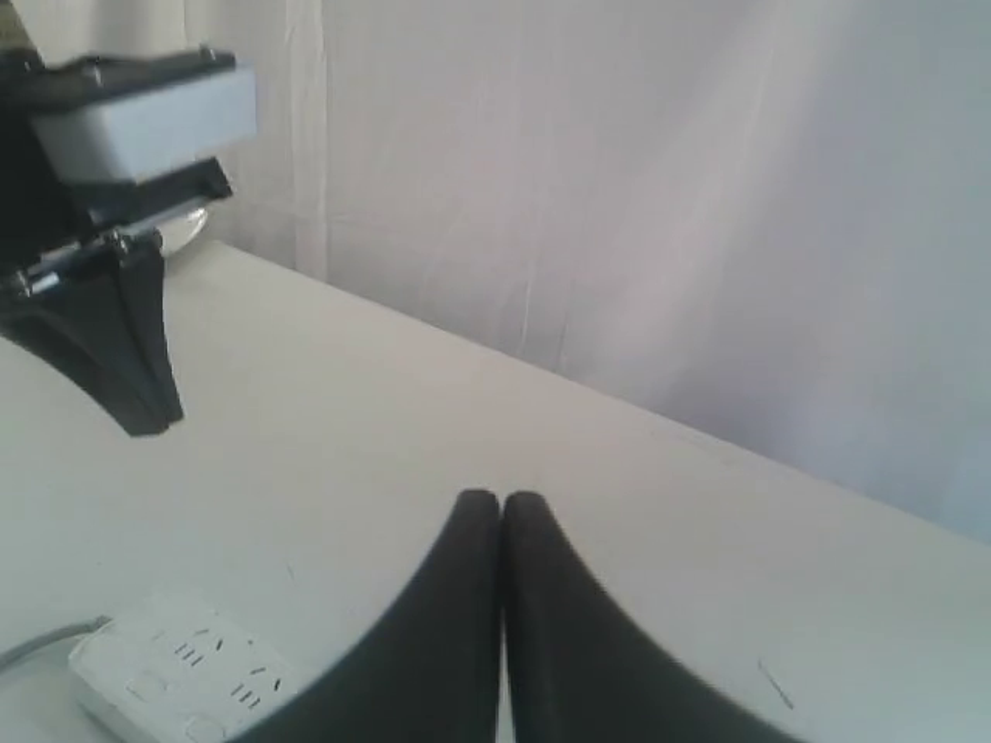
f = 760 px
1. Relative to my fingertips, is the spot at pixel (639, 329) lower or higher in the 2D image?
higher
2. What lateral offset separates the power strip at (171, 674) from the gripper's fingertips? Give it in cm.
left by 16.4 cm
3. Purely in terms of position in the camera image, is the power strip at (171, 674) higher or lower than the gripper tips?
lower
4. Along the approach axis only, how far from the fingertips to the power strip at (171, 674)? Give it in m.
approximately 0.212 m
